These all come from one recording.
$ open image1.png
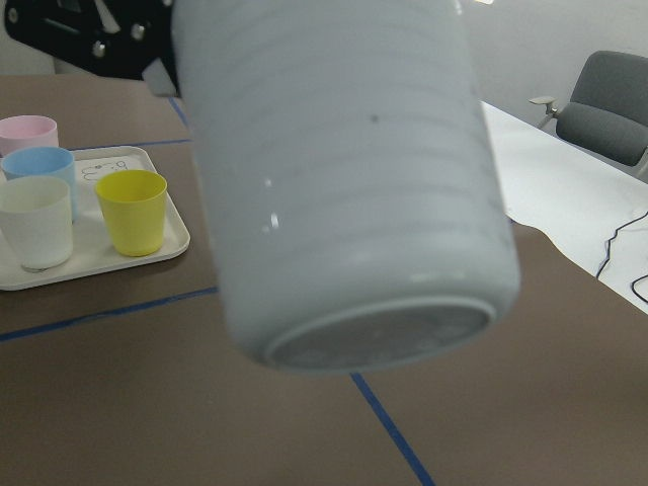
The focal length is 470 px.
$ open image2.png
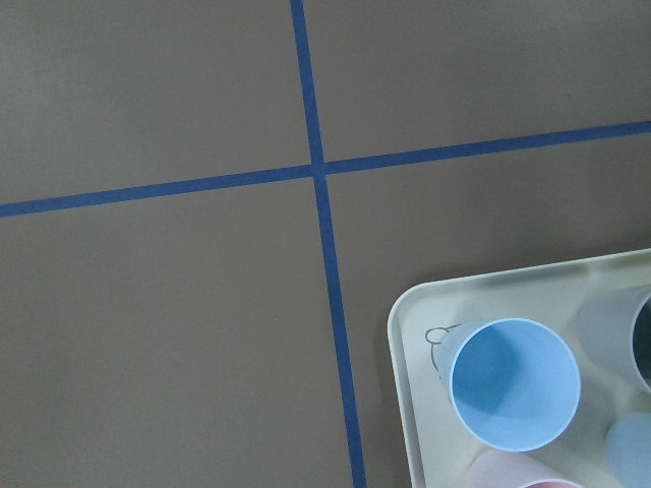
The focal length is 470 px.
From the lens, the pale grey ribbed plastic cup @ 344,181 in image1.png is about 9 cm away.
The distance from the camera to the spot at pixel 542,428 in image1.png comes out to 43 cm.
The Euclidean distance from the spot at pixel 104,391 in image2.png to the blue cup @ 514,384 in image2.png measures 30 cm.
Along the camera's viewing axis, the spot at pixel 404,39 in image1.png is 10 cm out.
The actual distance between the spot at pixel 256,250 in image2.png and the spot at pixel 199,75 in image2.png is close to 14 cm.
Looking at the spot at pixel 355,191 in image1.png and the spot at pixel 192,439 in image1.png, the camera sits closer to the spot at pixel 355,191 in image1.png.
